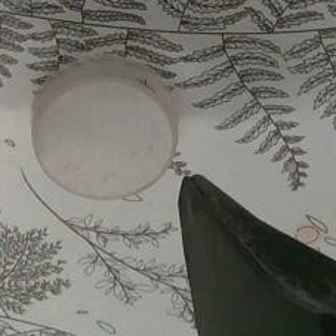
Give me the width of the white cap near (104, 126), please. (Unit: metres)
about 0.038 m
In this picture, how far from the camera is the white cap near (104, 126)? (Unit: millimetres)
about 153 mm
